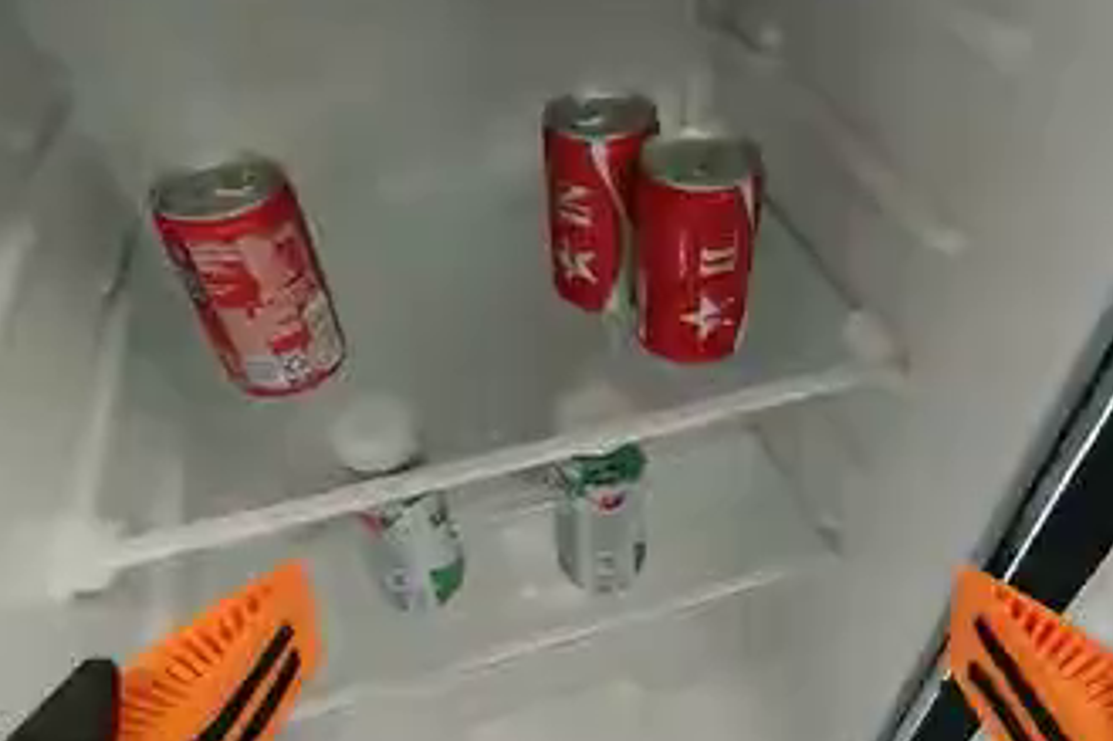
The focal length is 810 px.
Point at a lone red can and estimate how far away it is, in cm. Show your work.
Pixel: (252, 279)
Edge pixels: (206, 171), (311, 388)
Apparent size = √((311 - 206)² + (388 - 171)²) = 241 px
True size ≈ 10.6 cm
Depth = focal length · true size / apparent size = 810 · 10.6 / 241 = 35.6 cm
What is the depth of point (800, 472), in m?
0.56
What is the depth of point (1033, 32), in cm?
28.4
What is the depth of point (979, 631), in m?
0.17
